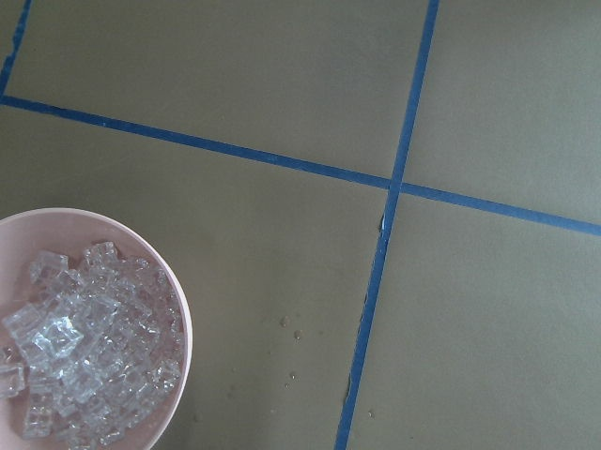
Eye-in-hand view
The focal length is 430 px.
Measured from the camera, is the surface at (551, 262) farther than the surface at (26, 422)? Reply YES or NO.
YES
Measured from the camera, is the surface at (169, 416) farther than the surface at (204, 222)? Reply YES or NO.
NO
What distance separates the surface at (169, 416) from the surface at (551, 262)? Reply in plain English.
Estimated: 14.0 inches.
20 inches: is the surface at (418, 348) farther than that from the camera? Reply YES or NO.
NO
How far are the surface at (204, 222) and the surface at (418, 348) from each other? Reply in plain English.
Approximately 9.1 inches.
How far into the scene is the surface at (323, 391), counting from the camera? Reply in plain English.
The depth is 15.5 inches.
